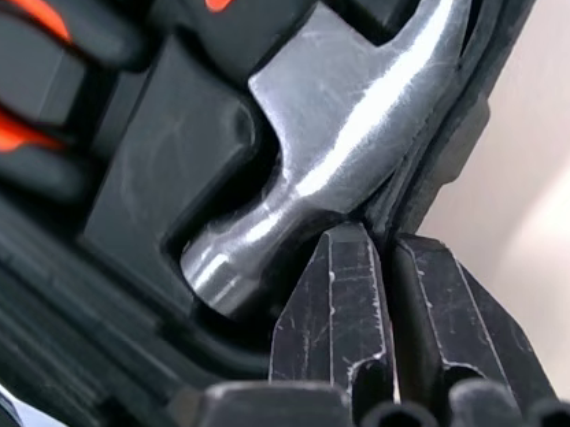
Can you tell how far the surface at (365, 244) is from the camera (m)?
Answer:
0.092
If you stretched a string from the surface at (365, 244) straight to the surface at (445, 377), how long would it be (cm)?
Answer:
3.4
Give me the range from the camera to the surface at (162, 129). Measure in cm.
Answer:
12.5
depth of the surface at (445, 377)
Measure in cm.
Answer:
6.1
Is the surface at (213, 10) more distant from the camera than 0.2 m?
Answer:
No
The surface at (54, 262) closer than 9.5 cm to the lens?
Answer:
No
